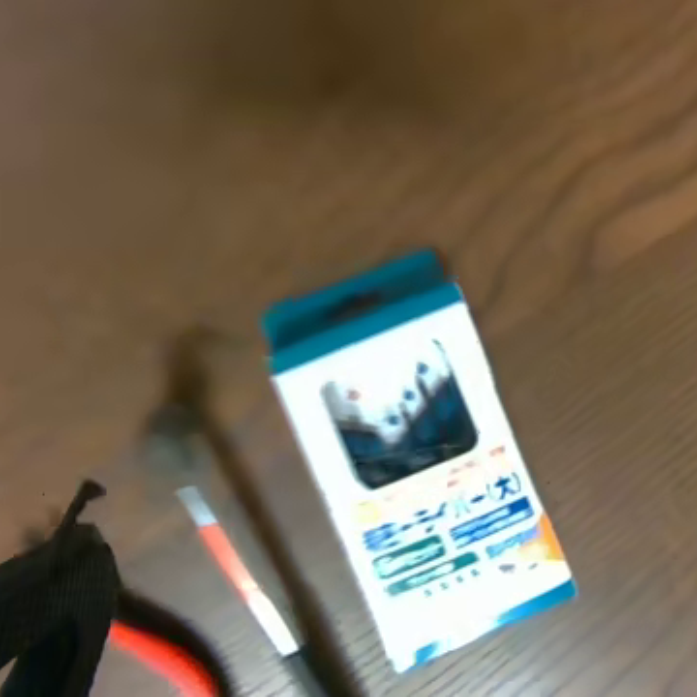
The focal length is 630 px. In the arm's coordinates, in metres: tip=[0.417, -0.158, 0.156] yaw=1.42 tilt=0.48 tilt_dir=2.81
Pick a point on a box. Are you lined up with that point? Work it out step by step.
Box: pixel (413, 455)
Going straight down, the gripper lands at: (378, 454)
Error right in the image ≈ 0.013 m
Error up in the image ≈ -0.001 m
Image right, in the arm's axes = (cos(yaw), sin(yaw)) = (cos(1.42), sin(1.42)) = (0.150, 0.989)
Image up, in the arm's axes = (-sin(yaw), cos(yaw)) = (-0.989, 0.150)
Move = error right * image right + error up * image up = 0.013 * (0.150, 0.989) + (-0.001) * (-0.989, 0.150) = (0.003, 0.013) m
Goal = tip + move = (0.417, -0.158) + (0.003, 0.013) = (0.420, -0.145) m
Length of the move = sqrt(0.003^2 + 0.013^2) = 0.013 m
Lined up (within 0.02 m)? 0.013 < 0.02, so yes
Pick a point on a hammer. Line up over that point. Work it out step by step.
Hammer: pixel (233, 552)
Going straight down, the gripper lands at: (378, 454)
Error right in the image ≈ -0.057 m
Error up in the image ≈ -0.042 m
Image right, in the arm's axes = (cos(yaw), sin(yaw)) = (cos(1.42), sin(1.42)) = (0.150, 0.989)
Image up, in the arm's axes = (-sin(yaw), cos(yaw)) = (-0.989, 0.150)
Move = error right * image right + error up * image up = -0.057 * (0.150, 0.989) + (-0.042) * (-0.989, 0.150) = (0.033, -0.063) m
Goal = tip + move = (0.417, -0.158) + (0.033, -0.063) = (0.450, -0.221) m
Length of the move = sqrt(0.033^2 + (-0.063)^2) = 0.071 m
Already lined up (within 0.02 m)? 0.071 >= 0.02, so no
